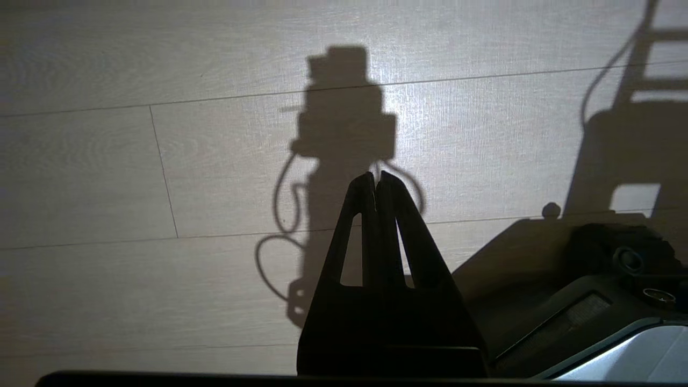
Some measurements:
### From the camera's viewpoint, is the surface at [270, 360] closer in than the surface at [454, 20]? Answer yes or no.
no

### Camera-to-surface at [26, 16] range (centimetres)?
approx. 45.1 centimeters

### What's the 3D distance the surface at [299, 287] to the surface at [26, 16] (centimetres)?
approx. 51.3 centimeters

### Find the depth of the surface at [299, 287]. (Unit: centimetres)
approx. 54.7 centimeters

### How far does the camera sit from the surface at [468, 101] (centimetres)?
approx. 46.5 centimeters

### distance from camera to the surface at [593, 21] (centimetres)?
approx. 43.4 centimeters

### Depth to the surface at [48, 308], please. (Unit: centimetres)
approx. 57.4 centimeters

